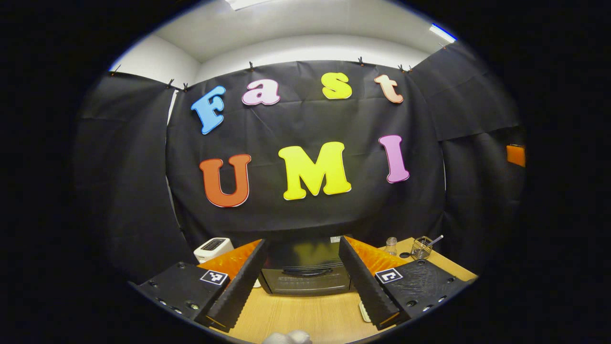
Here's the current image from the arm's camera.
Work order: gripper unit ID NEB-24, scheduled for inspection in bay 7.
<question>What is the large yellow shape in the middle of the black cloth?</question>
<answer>A letter M</answer>
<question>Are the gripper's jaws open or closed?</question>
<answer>Open</answer>
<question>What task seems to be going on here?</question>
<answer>A two-jawed gripper is held open over a desk, perhaps about to pick something up.</answer>
<question>distance from camera to the white appliance seen at 213,248?</question>
<answer>About 0.483 m</answer>
<question>Say the depth of pixel 236,264.</question>
<answer>About 0.086 m</answer>
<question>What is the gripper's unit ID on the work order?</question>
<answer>The gripper's unit ID is NEB-24.</answer>
